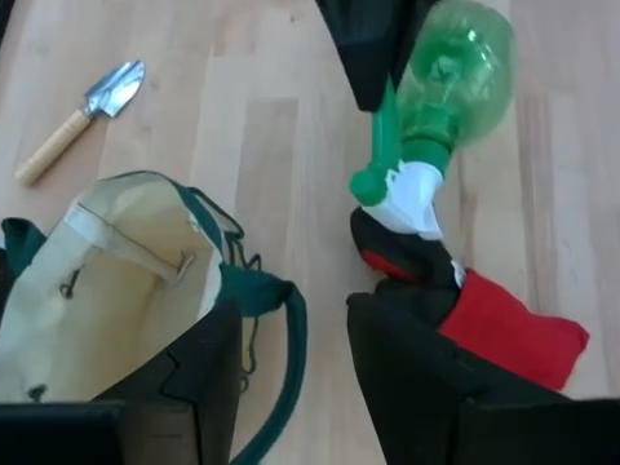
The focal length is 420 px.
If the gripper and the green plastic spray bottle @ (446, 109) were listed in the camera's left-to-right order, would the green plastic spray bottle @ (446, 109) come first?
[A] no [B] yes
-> A
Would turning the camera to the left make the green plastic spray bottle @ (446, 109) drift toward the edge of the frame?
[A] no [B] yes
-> B
